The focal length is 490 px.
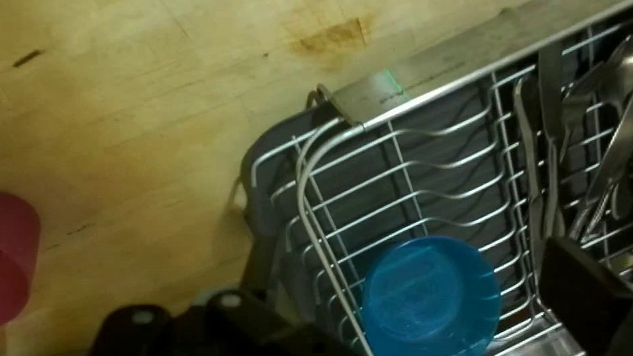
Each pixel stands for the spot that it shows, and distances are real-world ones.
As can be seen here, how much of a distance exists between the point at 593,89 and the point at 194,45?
0.33m

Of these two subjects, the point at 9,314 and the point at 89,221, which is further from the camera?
the point at 89,221

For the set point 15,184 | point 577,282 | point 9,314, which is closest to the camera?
point 577,282

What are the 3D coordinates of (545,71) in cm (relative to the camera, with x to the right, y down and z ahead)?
(18.0, -8.4, 39.0)

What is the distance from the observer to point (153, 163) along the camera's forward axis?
402 millimetres

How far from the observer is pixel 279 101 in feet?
1.33

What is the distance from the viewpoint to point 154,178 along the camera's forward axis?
0.41 metres

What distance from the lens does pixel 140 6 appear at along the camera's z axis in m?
0.35

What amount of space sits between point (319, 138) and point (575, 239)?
29.5cm

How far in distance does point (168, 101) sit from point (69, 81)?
0.230ft

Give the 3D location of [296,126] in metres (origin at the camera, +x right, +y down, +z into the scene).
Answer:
(-0.016, -0.040, 0.382)

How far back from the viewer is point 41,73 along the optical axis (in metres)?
0.35

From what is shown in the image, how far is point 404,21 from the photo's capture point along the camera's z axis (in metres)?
0.40

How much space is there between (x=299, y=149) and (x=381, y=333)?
18.0cm

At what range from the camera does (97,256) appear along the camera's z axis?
42.4cm

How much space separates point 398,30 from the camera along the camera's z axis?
1.327 feet

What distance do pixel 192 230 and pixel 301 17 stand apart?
0.20 meters

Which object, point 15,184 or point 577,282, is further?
point 15,184

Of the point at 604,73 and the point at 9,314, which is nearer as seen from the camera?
the point at 9,314

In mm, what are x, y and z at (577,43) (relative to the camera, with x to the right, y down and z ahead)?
(211, -109, 404)

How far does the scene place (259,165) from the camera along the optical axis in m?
0.37

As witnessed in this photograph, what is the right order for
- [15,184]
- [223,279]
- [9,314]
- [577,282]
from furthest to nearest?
[223,279] > [15,184] > [9,314] > [577,282]

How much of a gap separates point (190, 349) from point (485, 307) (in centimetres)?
37.8
